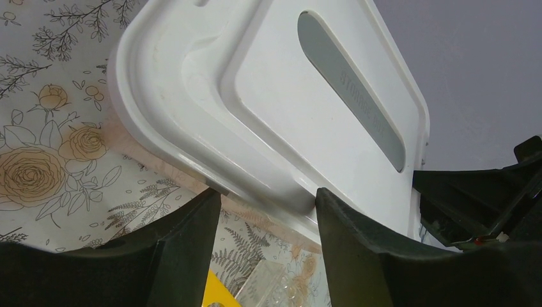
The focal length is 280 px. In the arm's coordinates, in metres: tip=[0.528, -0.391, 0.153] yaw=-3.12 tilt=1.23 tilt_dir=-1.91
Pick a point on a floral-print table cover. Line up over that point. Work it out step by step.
Floral-print table cover: at (82, 194)
Spot straight below the gripper: (268, 190)
Offset right in the image ≈ -0.060 m
Offset up in the image ≈ 0.000 m
Image right, in the arm's axes = (cos(yaw), sin(yaw)) = (cos(-3.12), sin(-3.12)) = (-1.000, -0.022)
Image up, in the arm's axes = (-sin(yaw), cos(yaw)) = (0.022, -1.000)
Move = offset right × image right + offset up × image up = -0.060 × (-1.000, -0.022) + 0.000 × (0.022, -1.000) = (0.060, 0.001) m
New position = tip + move = (0.528, -0.391) + (0.060, 0.001) = (0.588, -0.390) m
Length of the move = √(0.060² + 0.001²) = 0.060 m
Lined up to begin with (within 0.02 m)? 0.060 ≥ 0.02, so no
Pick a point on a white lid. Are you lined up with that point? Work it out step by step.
White lid: at (228, 105)
Spot straight below the gripper: (268, 190)
Offset right in the image ≈ -0.039 m
Offset up in the image ≈ 0.033 m
Image right, in the arm's axes = (cos(yaw), sin(yaw)) = (cos(-3.12), sin(-3.12)) = (-1.000, -0.022)
Image up, in the arm's axes = (-sin(yaw), cos(yaw)) = (0.022, -1.000)
Move = offset right × image right + offset up × image up = -0.039 × (-1.000, -0.022) + 0.033 × (0.022, -1.000) = (0.040, -0.032) m
New position = tip + move = (0.528, -0.391) + (0.040, -0.032) = (0.568, -0.423) m
Length of the move = √(0.040² + (-0.032)²) = 0.051 m
Lined up (within 0.02 m)? 0.051 ≥ 0.02, so no
